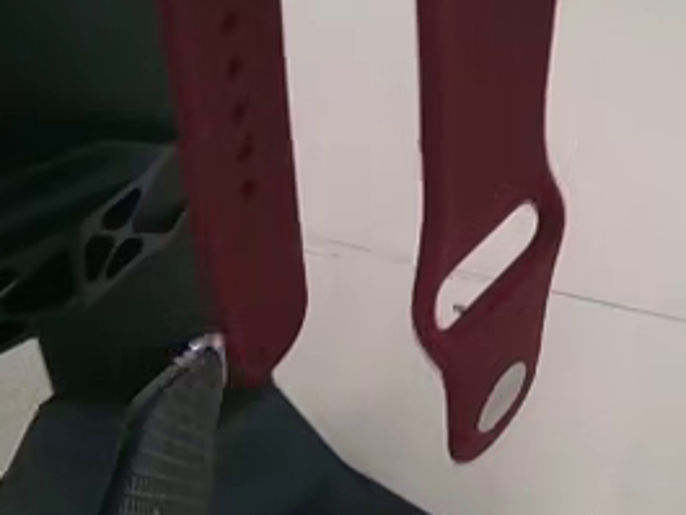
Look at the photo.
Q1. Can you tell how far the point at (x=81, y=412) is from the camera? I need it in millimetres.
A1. 86 millimetres.

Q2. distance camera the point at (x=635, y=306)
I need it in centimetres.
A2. 27.5 centimetres.

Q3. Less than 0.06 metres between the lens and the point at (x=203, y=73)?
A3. No.

